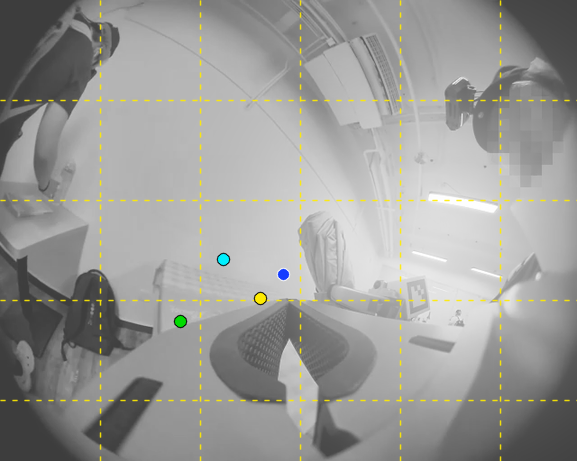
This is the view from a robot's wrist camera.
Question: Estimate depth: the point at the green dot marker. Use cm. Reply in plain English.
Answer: The range from the camera to the point at the green dot marker is 35 cm.

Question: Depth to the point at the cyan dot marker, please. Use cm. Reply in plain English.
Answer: The point at the cyan dot marker appears at a camera distance of 102 cm.

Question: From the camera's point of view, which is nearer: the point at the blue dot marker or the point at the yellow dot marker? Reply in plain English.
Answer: For the point at the blue dot marker versus the point at the yellow dot marker, closer to the camera is the point at the yellow dot marker.

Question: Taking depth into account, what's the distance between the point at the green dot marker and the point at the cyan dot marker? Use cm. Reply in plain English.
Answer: In the real scene, the point at the green dot marker and the point at the cyan dot marker are separated by 69 cm, point to point.

